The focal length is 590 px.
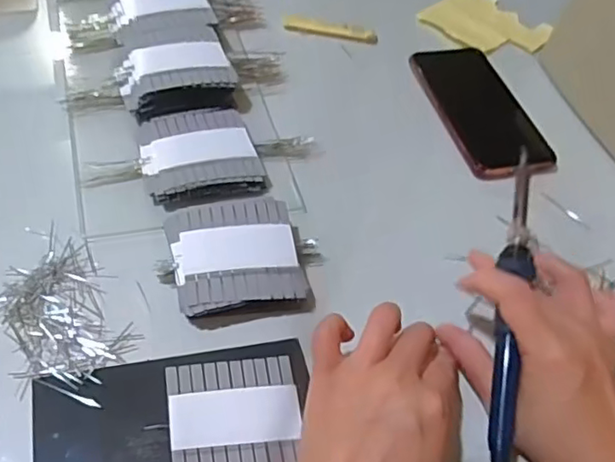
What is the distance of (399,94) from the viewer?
56.4 cm

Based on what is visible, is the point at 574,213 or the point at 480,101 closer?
the point at 574,213

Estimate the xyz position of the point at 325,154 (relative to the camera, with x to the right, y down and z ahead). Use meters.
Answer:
(0.012, -0.062, 0.509)

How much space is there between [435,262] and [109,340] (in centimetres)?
23.8

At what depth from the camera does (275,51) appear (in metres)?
0.578

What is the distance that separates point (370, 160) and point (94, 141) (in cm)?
22.8

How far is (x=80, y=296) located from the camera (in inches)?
15.06

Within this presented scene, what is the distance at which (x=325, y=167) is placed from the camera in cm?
49.9

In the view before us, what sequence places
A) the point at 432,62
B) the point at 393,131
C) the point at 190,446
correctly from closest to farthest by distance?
1. the point at 190,446
2. the point at 393,131
3. the point at 432,62

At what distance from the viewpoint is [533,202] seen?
0.510 metres

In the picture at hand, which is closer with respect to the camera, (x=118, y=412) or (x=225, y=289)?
(x=118, y=412)

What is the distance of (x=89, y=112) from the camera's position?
489 millimetres

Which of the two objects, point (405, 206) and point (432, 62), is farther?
point (432, 62)

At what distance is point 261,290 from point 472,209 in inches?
7.34

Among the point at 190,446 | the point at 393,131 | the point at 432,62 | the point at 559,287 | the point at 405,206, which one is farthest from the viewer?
the point at 432,62

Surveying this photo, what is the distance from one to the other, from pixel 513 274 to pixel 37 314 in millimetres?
299

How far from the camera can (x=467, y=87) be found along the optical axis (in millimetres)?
580

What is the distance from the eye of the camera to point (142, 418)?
1.104ft

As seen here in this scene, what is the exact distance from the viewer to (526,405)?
13.71 inches

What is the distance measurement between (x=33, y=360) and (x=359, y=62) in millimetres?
402

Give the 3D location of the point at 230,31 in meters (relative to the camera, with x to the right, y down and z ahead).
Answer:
(-0.079, -0.192, 0.595)

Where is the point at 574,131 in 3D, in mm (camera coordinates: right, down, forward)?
(230, -84, 565)

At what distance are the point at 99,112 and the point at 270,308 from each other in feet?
0.762
